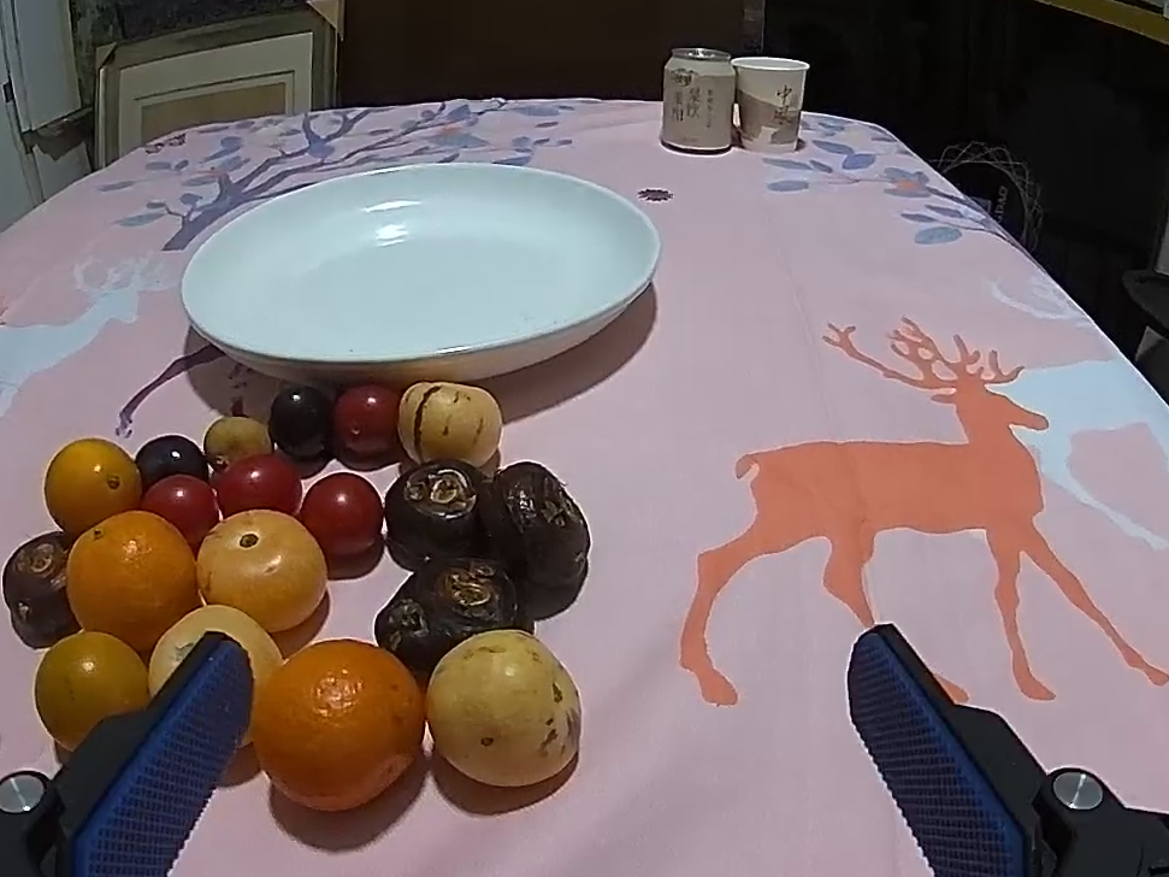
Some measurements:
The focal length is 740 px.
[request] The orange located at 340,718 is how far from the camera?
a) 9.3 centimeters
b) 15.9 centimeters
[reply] b
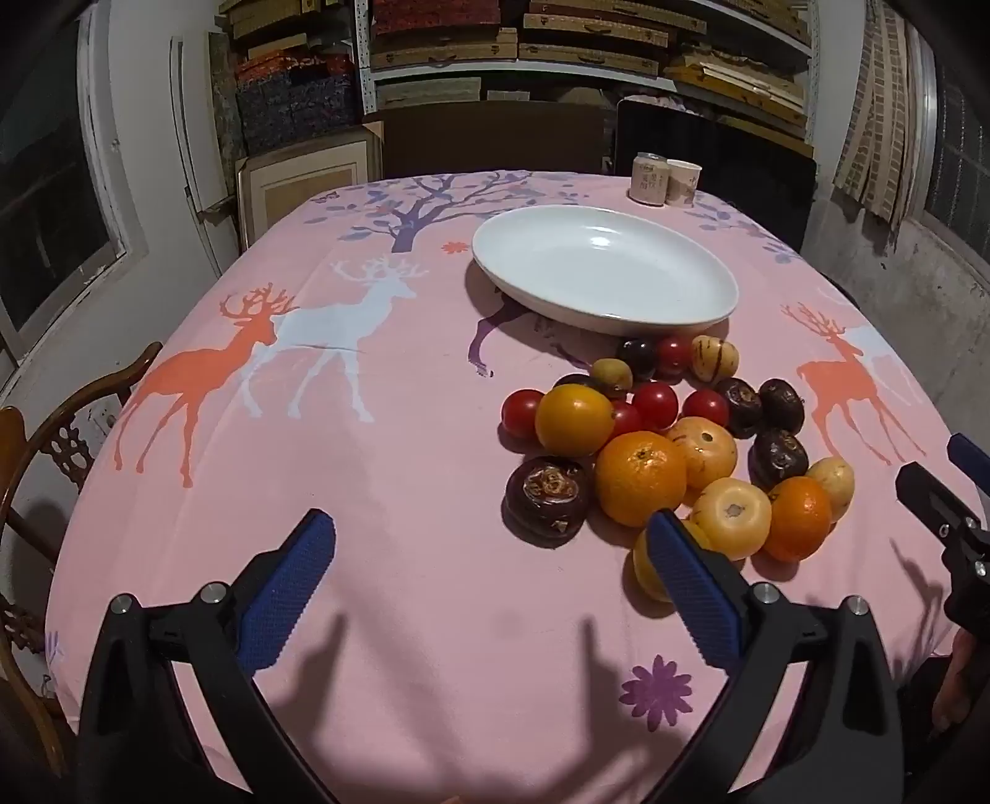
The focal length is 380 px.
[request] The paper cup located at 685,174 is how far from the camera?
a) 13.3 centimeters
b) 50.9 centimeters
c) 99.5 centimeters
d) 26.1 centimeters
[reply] b
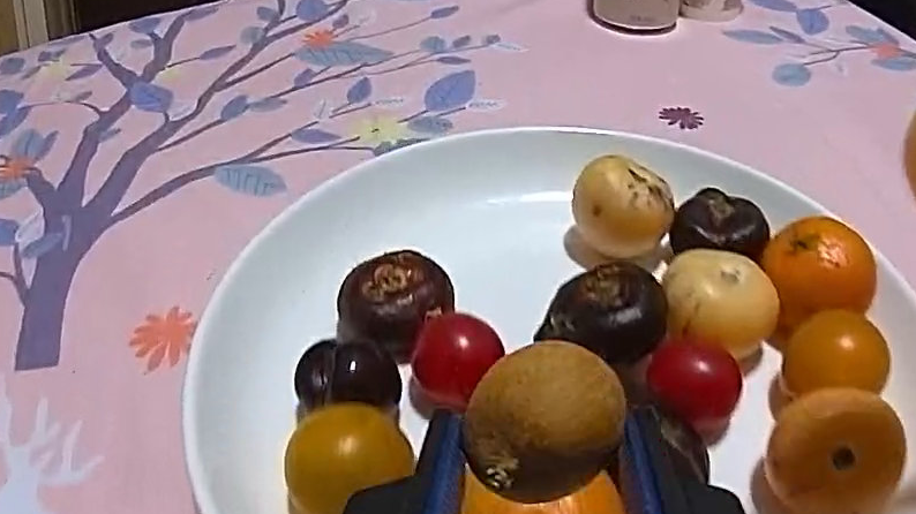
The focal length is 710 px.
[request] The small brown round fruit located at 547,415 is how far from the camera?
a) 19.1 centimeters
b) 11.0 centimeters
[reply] b
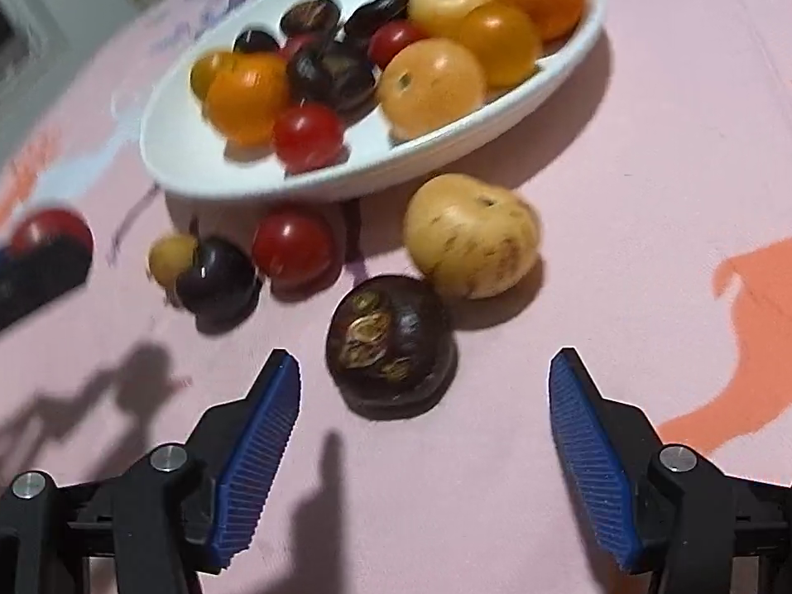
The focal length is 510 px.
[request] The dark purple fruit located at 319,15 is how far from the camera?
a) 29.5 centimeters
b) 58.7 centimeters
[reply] a
